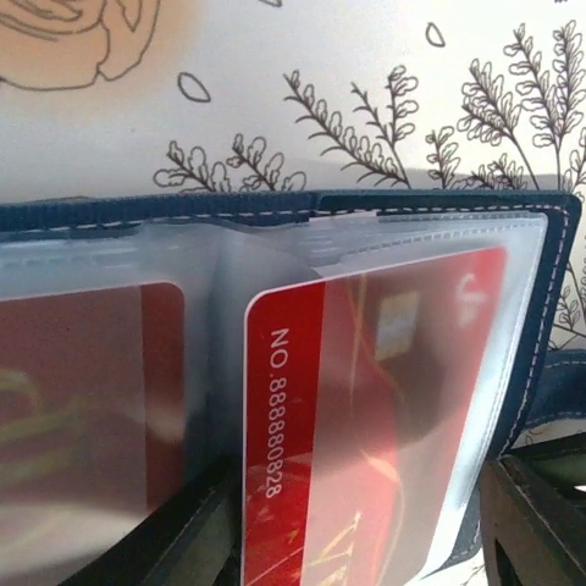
how far to strafe and how far to raise or lower to aim at the red VIP card at (366,342)
Give it in mm.
Adjust 1 mm left and 30 mm up.
